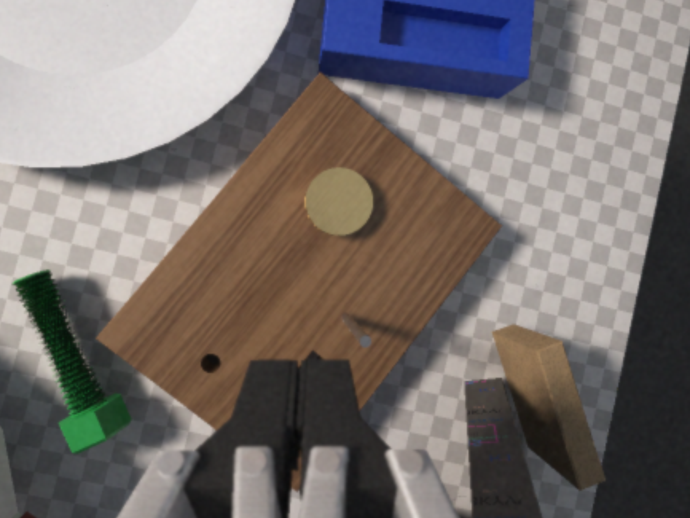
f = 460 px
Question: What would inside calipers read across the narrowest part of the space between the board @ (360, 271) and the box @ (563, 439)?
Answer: 3.5 cm

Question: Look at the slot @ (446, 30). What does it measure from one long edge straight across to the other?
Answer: 2.0 cm

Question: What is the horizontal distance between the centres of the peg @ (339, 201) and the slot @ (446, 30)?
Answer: 9.1 cm

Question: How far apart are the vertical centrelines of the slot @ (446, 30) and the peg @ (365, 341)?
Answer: 13.8 cm

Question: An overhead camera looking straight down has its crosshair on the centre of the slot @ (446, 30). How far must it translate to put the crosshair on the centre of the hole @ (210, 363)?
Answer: 18.3 cm

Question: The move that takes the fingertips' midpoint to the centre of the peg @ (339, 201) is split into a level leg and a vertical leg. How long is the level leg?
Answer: 5.7 cm

